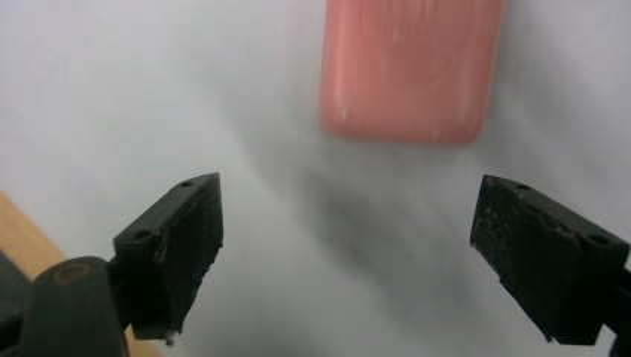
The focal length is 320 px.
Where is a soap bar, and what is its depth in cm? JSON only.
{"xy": [411, 67], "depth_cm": 9.5}
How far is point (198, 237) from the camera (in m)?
0.08
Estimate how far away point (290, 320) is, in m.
0.15
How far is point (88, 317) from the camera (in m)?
0.05
